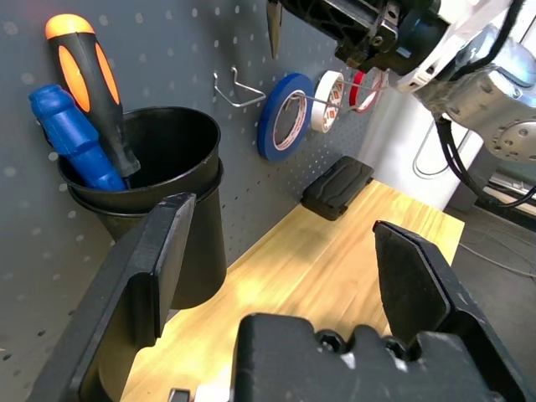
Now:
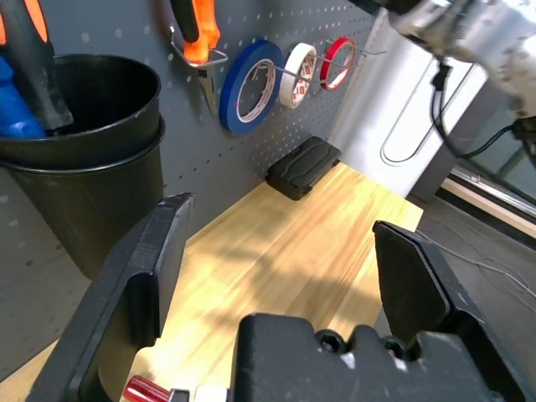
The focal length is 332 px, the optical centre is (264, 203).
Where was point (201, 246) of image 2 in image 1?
[244, 271]
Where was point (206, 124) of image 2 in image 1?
[246, 155]
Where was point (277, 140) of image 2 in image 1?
[310, 163]
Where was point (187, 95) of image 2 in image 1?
[228, 131]
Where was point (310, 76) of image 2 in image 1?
[339, 100]
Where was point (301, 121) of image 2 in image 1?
[332, 142]
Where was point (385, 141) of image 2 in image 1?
[417, 155]
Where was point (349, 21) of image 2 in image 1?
hidden
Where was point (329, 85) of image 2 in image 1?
[359, 108]
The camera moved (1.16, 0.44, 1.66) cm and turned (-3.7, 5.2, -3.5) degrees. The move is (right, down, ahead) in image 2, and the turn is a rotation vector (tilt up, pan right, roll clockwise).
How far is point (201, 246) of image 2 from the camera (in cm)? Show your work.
Same point in image 1: (244, 271)
Lens distortion: small
Corrected for the turn = (244, 271) rotated by (3.7, -5.2, 3.5) degrees = (210, 247)
Disparity in x = 210 - 201 = 9 px, too small to triangulate
Depth by eye ≈ 51.5 cm
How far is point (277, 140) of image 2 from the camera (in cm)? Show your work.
Same point in image 1: (310, 163)
Lens distortion: small
Corrected for the turn = (310, 163) rotated by (3.7, -5.2, 3.5) degrees = (283, 143)
Disparity in x = 283 - 277 = 6 px, too small to triangulate
Depth by eye ≈ 59.4 cm
